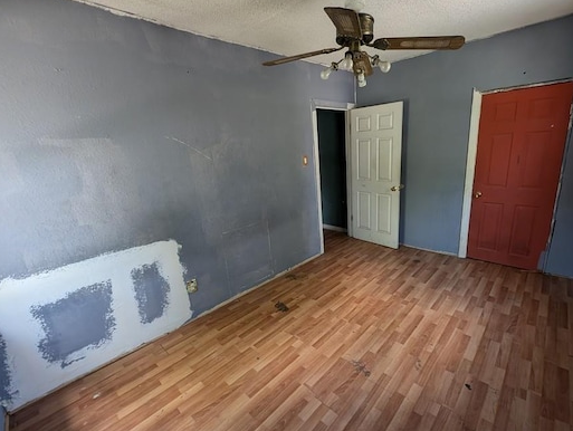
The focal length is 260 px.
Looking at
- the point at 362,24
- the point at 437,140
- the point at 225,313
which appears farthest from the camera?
the point at 437,140

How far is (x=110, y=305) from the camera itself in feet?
6.57

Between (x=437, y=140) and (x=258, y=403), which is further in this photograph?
(x=437, y=140)

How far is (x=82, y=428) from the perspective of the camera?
1583 mm

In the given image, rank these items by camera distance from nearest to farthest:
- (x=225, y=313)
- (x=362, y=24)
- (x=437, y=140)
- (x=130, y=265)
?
(x=362, y=24) < (x=130, y=265) < (x=225, y=313) < (x=437, y=140)

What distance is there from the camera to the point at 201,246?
242 cm

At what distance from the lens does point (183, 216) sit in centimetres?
230

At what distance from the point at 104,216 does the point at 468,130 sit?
3461mm

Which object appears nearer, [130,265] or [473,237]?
[130,265]

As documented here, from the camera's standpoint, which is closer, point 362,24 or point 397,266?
point 362,24

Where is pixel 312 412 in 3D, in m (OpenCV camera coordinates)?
(0.16, 1.11, 1.46)

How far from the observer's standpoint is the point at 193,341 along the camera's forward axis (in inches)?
86.2

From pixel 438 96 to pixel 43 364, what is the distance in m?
4.13

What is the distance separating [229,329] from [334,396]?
1.06 m

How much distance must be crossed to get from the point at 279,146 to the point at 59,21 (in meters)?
1.77

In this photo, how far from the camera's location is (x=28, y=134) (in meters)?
1.68

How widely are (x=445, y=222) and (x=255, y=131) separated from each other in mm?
2492

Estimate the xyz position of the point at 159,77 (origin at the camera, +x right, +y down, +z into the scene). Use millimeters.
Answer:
(-919, -1016, 2086)

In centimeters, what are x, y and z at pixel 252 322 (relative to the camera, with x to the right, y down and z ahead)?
(-27, 94, 233)

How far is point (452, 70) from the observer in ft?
8.96

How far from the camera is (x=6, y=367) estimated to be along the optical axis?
1703 millimetres

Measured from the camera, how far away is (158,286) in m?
2.20

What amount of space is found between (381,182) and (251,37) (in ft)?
7.22
